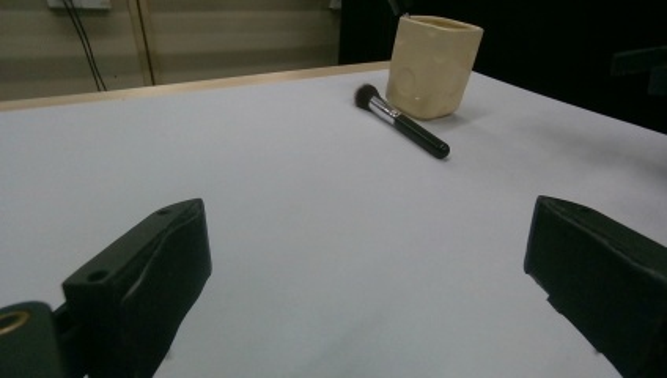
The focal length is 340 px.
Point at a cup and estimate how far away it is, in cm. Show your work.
Pixel: (436, 43)
Endpoints: (390, 59), (467, 76)
Apparent size = sqrt((467 - 390)^2 + (76 - 59)^2) = 79 px
Physical size ≈ 9.6 cm
Depth = focal length * physical size / apparent size = 340 * 9.6 / 79 = 41.3 cm
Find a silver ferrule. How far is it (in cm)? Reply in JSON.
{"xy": [381, 107], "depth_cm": 41.5}
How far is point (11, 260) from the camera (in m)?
0.194
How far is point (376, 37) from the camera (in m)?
1.331
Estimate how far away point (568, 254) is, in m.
0.079
